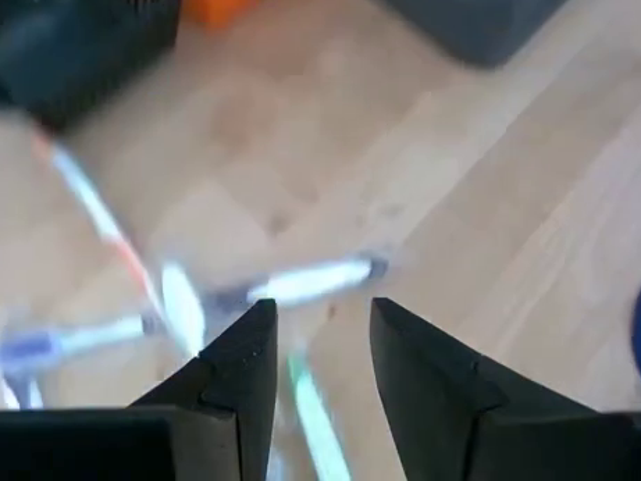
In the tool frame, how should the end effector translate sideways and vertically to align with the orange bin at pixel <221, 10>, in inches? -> Left 1.7 inches and up 3.5 inches.
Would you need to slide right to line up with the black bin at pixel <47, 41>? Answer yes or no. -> No.
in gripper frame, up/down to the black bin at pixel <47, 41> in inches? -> Up 2.9 inches.
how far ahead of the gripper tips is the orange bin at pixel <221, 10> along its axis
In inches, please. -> 7.5 inches.
